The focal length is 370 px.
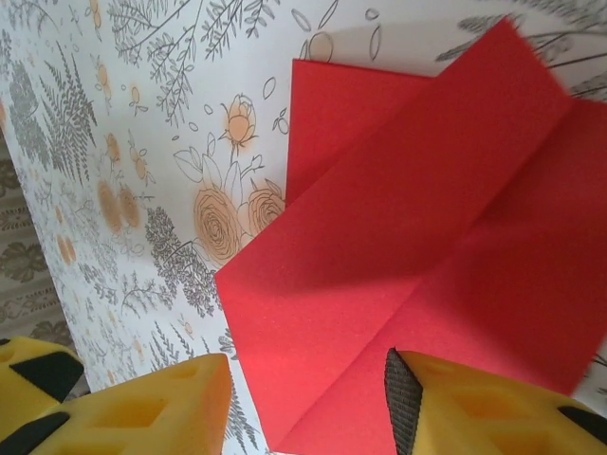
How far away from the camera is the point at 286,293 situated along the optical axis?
0.106 m

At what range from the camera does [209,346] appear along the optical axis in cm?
22.1

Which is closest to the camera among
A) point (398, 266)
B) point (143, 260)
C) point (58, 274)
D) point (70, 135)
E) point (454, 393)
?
point (454, 393)

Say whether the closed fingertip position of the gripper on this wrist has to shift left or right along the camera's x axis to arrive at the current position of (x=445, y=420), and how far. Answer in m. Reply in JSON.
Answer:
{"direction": "right", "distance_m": 0.021}

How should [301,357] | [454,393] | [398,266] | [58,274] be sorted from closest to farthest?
[454,393] < [398,266] < [301,357] < [58,274]

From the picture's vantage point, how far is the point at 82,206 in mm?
326

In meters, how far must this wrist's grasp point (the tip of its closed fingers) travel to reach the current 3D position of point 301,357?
0.031

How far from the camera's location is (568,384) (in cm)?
8.4

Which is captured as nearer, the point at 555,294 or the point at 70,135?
the point at 555,294

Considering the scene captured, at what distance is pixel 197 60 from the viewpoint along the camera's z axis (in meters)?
0.150

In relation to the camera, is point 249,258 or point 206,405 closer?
point 206,405

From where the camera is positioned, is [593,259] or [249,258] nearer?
[593,259]

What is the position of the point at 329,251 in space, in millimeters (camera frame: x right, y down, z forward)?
(6, 6, 96)

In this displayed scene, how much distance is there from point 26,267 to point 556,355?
742 millimetres

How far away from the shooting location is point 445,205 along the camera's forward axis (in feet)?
0.274

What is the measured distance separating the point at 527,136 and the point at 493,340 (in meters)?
0.051

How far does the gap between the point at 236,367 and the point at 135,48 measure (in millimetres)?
174

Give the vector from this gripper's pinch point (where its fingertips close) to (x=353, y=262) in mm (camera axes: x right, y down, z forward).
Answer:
(11, -27, 2)

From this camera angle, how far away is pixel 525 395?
0.066 m

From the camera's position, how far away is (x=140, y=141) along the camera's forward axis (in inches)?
8.20

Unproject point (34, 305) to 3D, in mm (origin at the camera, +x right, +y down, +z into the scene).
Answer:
(-459, 133, 618)

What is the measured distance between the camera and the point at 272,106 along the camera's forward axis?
12.8 centimetres

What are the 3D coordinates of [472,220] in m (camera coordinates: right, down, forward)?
(0.037, -0.002, 0.082)

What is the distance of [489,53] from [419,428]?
0.245 feet

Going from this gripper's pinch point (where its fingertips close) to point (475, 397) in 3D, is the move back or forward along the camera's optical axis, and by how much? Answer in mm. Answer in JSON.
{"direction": "back", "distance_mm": 22}

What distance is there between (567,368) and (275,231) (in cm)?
7.6

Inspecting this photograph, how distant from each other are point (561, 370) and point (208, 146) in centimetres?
14.5
